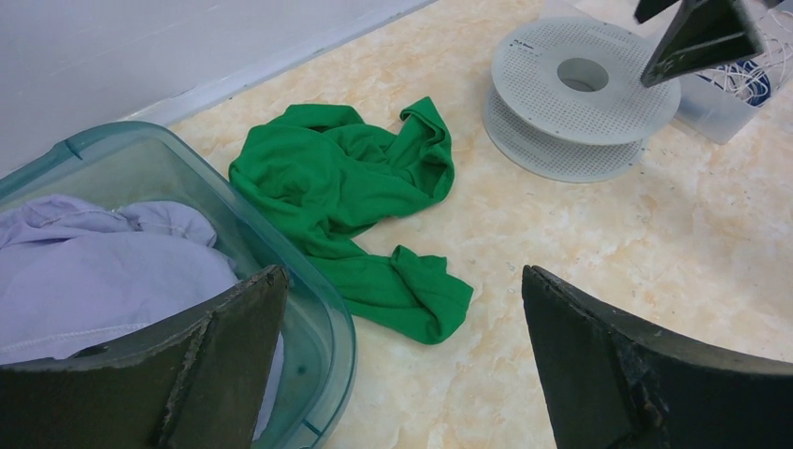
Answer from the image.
Which half of the photo should I crop off to keep the pale perforated spool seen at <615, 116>, right or left?
Answer:
Left.
If the pale perforated spool were dragged vertically to the bottom of the photo, would the bottom-right quarter contain it?
Answer:
Yes.
To push the teal bin seen at <122, 164> off the farther of the photo's left and right edges, which side of it do I poke, right or left?
Answer:
Left.
